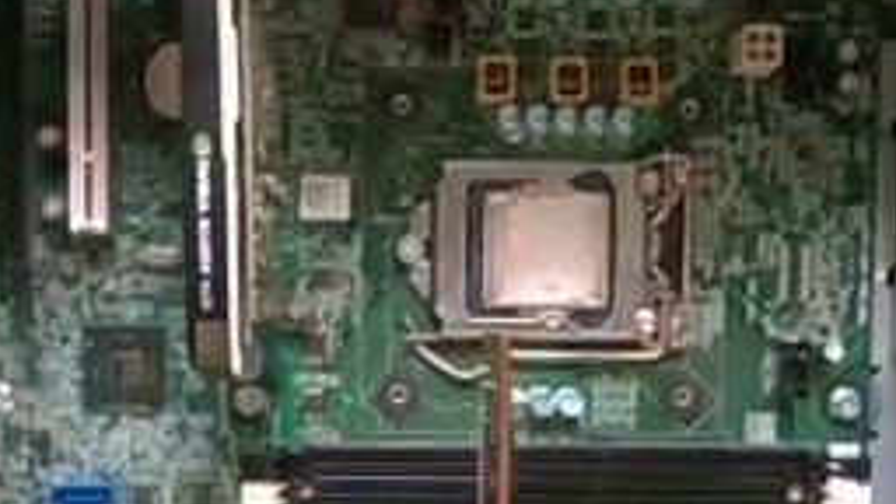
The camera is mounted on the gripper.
1. Please estimate the real-world length of the CPU socket, taking its longest visible dimension. Measure in centimeters. Return JSON.
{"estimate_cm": 7}
2. How far from the camera would you say the CPU socket is in centimeters? Return JSON.
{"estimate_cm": 36}
3. How broad is the CPU socket in centimeters? Return JSON.
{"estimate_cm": 5}
4. Say the depth of the green motherboard. Measure in centimeters. Return JSON.
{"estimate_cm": 36}
